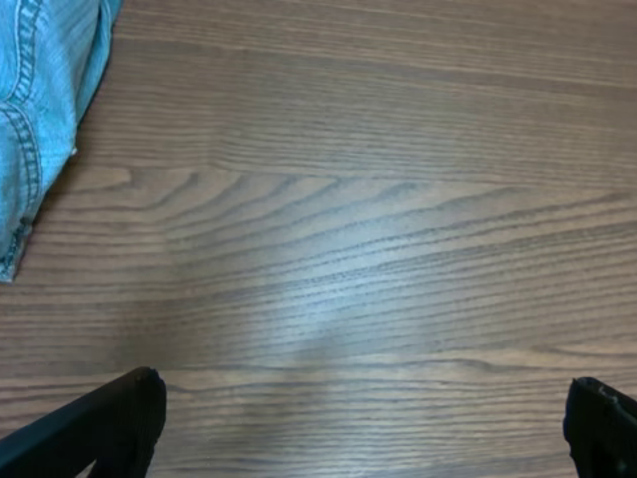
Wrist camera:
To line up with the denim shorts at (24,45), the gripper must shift left.
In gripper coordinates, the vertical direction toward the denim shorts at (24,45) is up.
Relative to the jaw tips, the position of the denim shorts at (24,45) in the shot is higher.
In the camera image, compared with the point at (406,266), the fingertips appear lower.
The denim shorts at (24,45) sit 21.7 cm from the camera.
